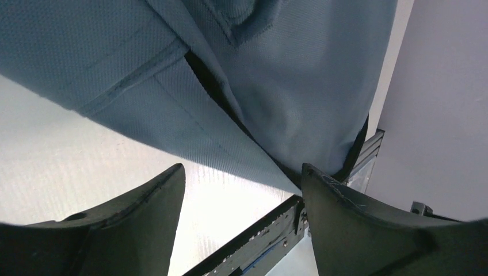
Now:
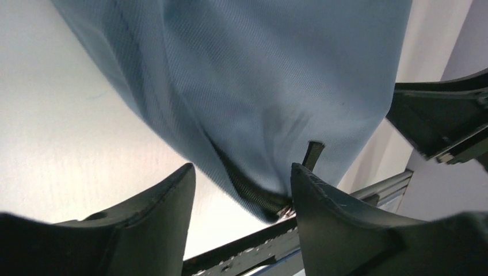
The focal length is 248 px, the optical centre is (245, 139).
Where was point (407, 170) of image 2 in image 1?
[379, 130]
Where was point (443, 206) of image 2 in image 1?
[416, 162]
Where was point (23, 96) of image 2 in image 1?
out of view
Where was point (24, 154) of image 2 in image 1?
out of view
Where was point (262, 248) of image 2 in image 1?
[221, 267]
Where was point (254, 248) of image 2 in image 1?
[210, 272]
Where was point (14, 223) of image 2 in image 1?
on the gripper
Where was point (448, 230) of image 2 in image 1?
on the gripper
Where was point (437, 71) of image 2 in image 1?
[401, 20]
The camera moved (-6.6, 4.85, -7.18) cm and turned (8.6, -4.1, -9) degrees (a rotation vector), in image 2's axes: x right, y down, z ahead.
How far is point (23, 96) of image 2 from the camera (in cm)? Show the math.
Same point in image 1: out of view, so can't triangulate
Depth by eye ≈ 15.1 cm
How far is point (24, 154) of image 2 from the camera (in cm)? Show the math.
Same point in image 1: out of view, so can't triangulate
Depth by eye ≈ 16.2 cm
